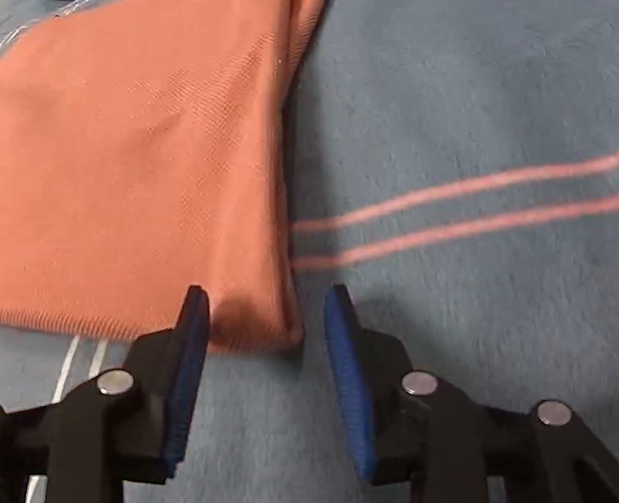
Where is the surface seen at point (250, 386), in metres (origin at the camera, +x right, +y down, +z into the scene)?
(-0.016, 0.038, 0.123)

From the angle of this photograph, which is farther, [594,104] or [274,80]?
[274,80]

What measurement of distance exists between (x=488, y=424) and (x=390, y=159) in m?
0.097

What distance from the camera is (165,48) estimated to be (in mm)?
200

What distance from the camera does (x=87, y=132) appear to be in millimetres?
185

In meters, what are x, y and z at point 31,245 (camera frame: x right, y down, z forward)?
(-0.112, 0.001, 0.159)

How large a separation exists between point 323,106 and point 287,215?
0.166ft

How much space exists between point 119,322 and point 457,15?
182 mm

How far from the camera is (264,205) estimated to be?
0.139m

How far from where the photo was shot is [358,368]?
0.089 m

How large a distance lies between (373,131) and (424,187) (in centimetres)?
3.1

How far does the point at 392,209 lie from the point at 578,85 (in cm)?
8.6

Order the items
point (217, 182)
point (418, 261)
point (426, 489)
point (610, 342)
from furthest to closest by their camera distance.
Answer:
point (217, 182)
point (418, 261)
point (610, 342)
point (426, 489)

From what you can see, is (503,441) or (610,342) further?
(610,342)

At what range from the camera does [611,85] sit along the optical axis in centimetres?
13.1

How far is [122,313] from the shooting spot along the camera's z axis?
0.135 metres

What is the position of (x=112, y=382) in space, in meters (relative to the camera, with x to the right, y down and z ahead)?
(-0.036, 0.026, 0.077)

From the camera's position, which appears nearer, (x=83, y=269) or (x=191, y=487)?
(x=191, y=487)

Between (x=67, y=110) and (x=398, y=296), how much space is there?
0.602 feet

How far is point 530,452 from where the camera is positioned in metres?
0.067

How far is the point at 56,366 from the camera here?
139 mm

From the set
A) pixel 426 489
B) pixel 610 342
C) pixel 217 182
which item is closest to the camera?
pixel 426 489

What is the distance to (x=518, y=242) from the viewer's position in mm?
121
